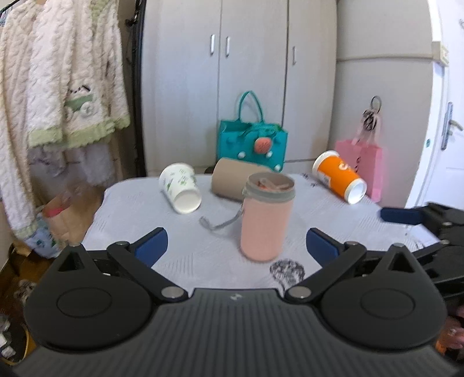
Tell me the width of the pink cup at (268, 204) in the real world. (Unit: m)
around 0.058 m
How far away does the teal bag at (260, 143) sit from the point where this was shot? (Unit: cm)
around 87.8 cm
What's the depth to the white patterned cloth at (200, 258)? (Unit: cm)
around 28.6 cm
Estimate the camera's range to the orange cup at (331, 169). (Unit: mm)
around 493 mm
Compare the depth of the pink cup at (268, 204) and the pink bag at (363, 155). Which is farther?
the pink bag
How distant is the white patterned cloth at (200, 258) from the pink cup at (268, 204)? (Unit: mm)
around 126 mm
